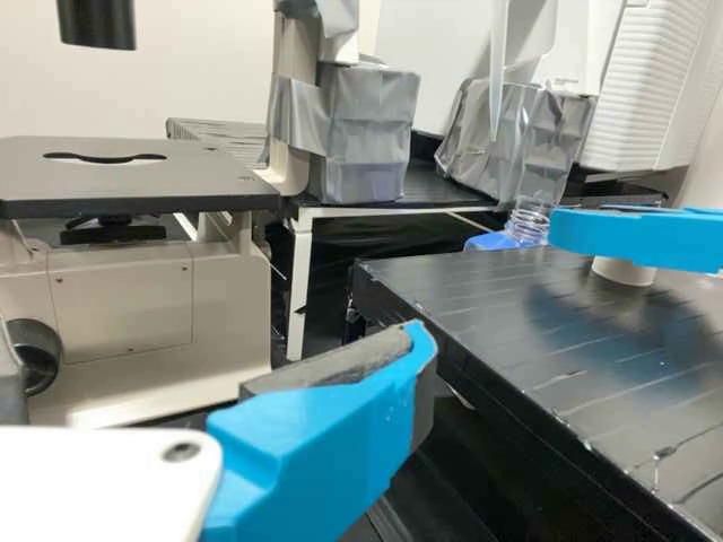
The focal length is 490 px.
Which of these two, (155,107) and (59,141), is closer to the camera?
(59,141)

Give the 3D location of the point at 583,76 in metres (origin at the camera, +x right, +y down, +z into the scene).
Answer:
(0.219, -0.194, 0.493)

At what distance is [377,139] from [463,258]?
13.4 centimetres

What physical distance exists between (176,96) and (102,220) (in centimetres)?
66.4

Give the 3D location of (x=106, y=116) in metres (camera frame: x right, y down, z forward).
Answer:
(-0.462, -0.282, 0.905)

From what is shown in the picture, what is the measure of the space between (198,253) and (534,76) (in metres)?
0.40

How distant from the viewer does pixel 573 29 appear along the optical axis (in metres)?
0.49

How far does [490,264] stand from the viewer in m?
0.34

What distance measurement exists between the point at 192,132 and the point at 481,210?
440 mm

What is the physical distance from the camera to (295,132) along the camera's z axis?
386 millimetres

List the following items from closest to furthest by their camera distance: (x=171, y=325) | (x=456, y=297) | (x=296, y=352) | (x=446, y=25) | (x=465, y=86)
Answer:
(x=456, y=297), (x=171, y=325), (x=296, y=352), (x=465, y=86), (x=446, y=25)

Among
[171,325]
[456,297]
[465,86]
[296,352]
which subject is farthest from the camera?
[465,86]

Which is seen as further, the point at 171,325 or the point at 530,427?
the point at 171,325

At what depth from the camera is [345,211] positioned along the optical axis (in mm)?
435

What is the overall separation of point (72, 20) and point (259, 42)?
73.2 cm

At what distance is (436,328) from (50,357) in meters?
0.24

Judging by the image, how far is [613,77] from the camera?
1.699ft

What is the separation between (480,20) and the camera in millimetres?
591

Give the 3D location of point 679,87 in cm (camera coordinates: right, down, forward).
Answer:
(36.5, -21.2, 57.2)

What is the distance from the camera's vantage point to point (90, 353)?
13.87 inches

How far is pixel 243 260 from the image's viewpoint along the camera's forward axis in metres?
0.38

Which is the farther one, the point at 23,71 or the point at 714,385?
the point at 23,71

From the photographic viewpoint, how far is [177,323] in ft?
1.24
